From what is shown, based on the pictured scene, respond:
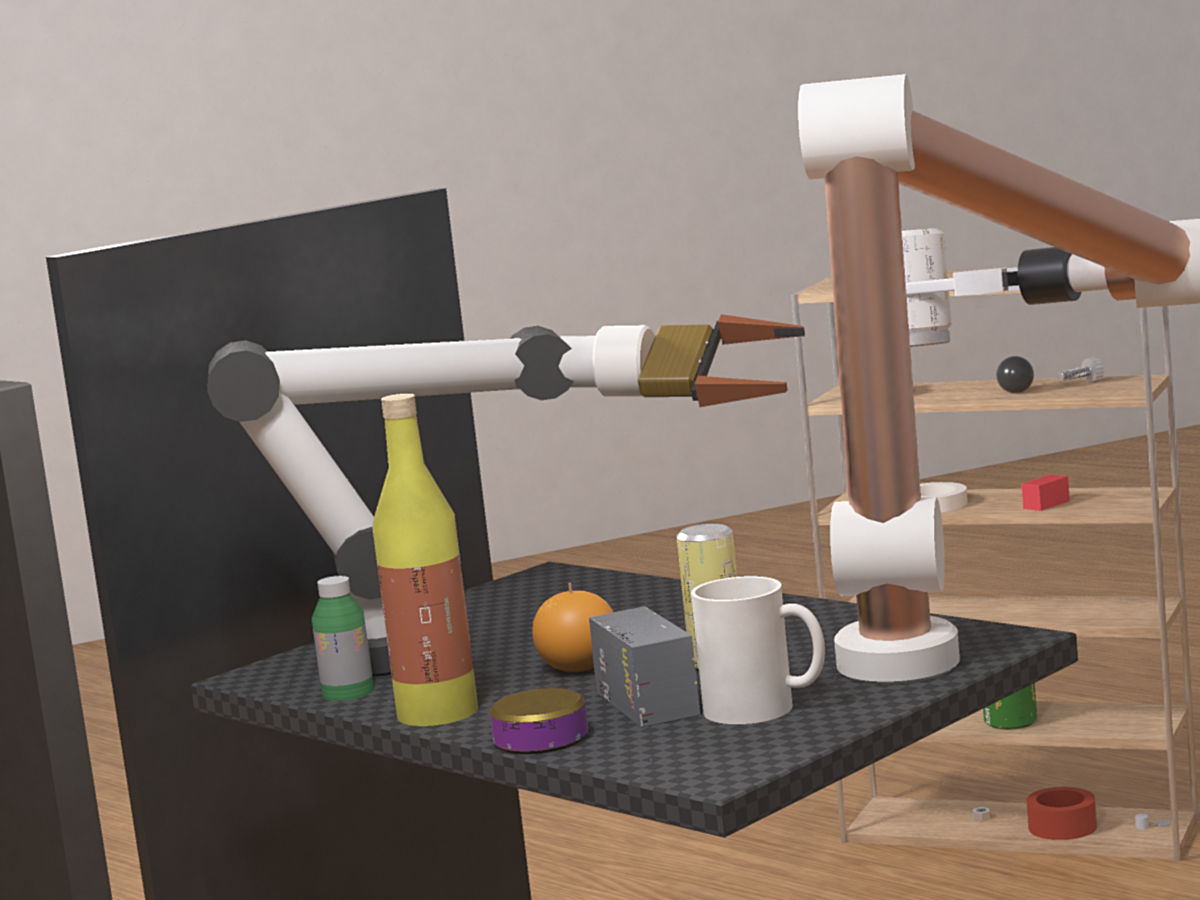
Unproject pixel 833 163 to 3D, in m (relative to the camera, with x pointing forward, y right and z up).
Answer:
(2.024, 0.209, 0.256)

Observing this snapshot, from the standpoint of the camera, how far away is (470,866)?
2751mm

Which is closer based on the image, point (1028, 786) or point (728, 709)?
point (728, 709)

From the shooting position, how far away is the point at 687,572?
2134mm

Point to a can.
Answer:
[539, 721]

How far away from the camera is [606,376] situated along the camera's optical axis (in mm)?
2341

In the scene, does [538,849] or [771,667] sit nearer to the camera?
[771,667]

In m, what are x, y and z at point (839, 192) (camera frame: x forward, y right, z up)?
(2.027, 0.214, 0.230)

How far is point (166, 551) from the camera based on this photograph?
2.41 m

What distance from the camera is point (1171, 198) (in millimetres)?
6360

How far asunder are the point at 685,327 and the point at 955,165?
40.4cm

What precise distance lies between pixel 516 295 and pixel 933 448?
128.8cm

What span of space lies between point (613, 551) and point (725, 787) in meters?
3.92

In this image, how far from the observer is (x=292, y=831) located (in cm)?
255.3

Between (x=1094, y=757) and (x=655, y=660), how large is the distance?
2.09 m

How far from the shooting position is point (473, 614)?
245.3 cm

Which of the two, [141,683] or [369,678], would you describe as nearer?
[369,678]

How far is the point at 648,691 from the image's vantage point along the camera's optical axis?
200.5cm
